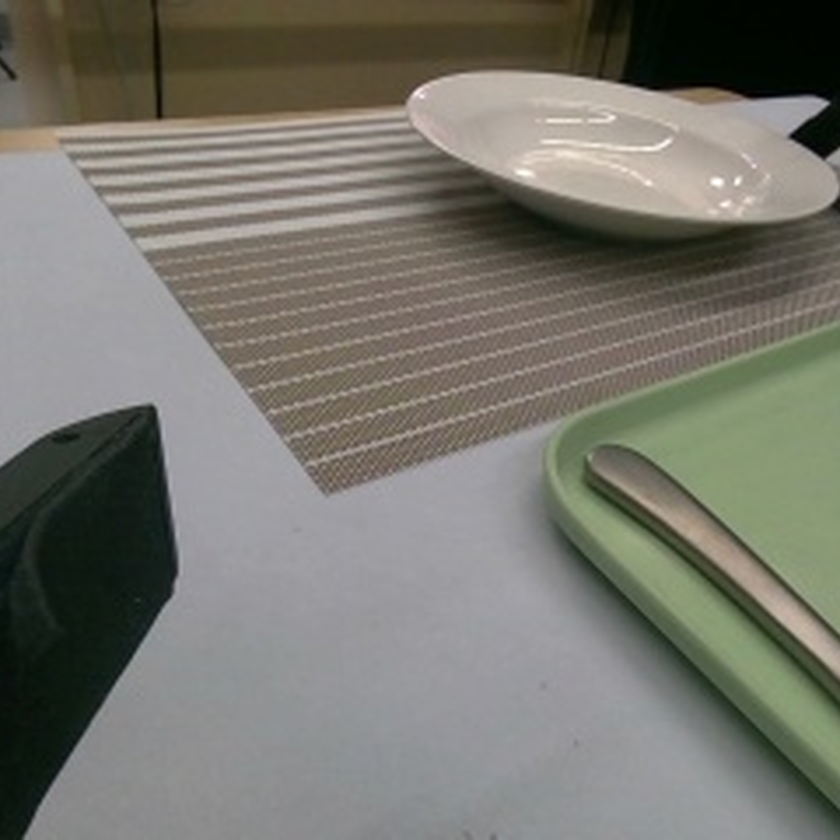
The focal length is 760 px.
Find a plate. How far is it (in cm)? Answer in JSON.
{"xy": [638, 166], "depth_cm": 43.0}
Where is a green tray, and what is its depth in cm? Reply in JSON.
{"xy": [796, 432], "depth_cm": 24.5}
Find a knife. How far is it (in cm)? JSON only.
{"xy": [631, 481], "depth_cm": 20.3}
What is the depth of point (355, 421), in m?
0.224
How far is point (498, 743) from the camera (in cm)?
15.0
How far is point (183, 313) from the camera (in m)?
0.259
